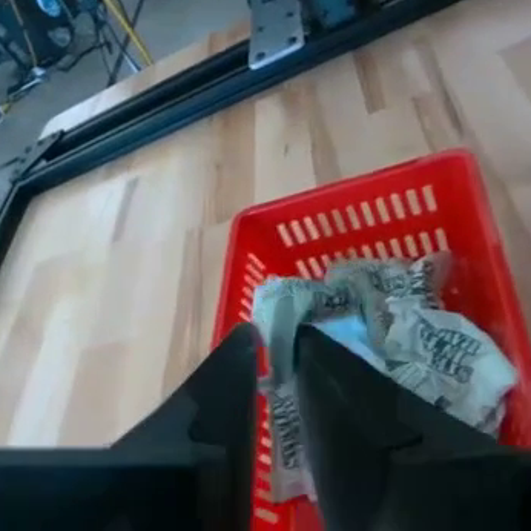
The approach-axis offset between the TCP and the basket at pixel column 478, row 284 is three inches.
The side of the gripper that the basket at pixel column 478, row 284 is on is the right.
